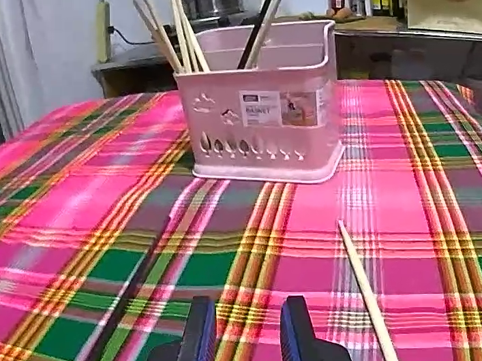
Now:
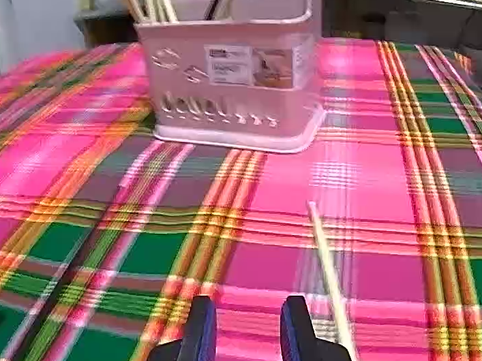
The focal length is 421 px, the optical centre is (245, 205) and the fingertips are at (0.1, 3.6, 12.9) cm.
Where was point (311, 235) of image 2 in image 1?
[342, 247]
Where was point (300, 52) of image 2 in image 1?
[322, 94]
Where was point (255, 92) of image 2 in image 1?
[284, 130]
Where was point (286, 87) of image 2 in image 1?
[311, 125]
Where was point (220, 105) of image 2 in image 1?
[253, 144]
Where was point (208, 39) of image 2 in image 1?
[241, 86]
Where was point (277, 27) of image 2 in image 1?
[301, 72]
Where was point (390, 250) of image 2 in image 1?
[410, 255]
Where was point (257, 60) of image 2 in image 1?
[285, 102]
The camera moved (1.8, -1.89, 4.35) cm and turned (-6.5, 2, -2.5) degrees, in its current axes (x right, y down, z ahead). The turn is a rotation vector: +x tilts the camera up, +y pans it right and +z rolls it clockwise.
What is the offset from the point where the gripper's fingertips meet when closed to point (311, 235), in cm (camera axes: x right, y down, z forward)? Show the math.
In image 1: (342, 247)
Lens distortion: small
Without the rotation = (342, 247) rotated by (6.5, -2, 2.5) degrees = (325, 203)
Shift in y = 203 - 235 = -32 px
Pixels from centre = 203 - 205 = -2 px
Depth = (focal length * move down - pixels from centre * move ahead) / shift = (421 * (-1.89) - (-2) * 4.35) / (-32) = (-795.69 - (-8.7)) / (-32) = -786.99 / (-32) = 24.6 cm
Right of the camera = (x - centre x) * depth / focal length = (311 - 245) * 24.6 / 421 = 3.9 cm
Down from the camera = (y - centre y) * depth / focal length = (235 - 205) * 24.6 / 421 = 1.8 cm
From the fingertips = (right, down, depth) - fingertips = (3.9, 1.8, 24.6) - (0.1, 3.6, 12.9) = (3.8, -1.8, 11.7) cm
Between the fingers? no
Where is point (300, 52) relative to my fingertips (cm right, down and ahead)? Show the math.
In image 1: (322, 94)
Lens distortion: small
Without the rotation = (322, 94) rotated by (6.5, -2, 2.5) degrees = (315, 45)
Shift in x = 315 - 300 = 15 px
Pixels from centre = 315 - 245 = 70 px
Depth = (focal length * move right - pixels from centre * move ahead) / shift = (421 * 1.8 - 70 * 4.35) / 15 = (757.8 - 304.5) / 15 = 453.3 / 15 = 30.2 cm
Right of the camera: about 4.2 cm
Down from the camera: about -11.6 cm
From the fingertips = (right, down, depth) - fingertips = (4.2, -11.6, 30.2) - (0.1, 3.6, 12.9) = (4.1, -15.2, 17.3) cm
Between the fingers? no
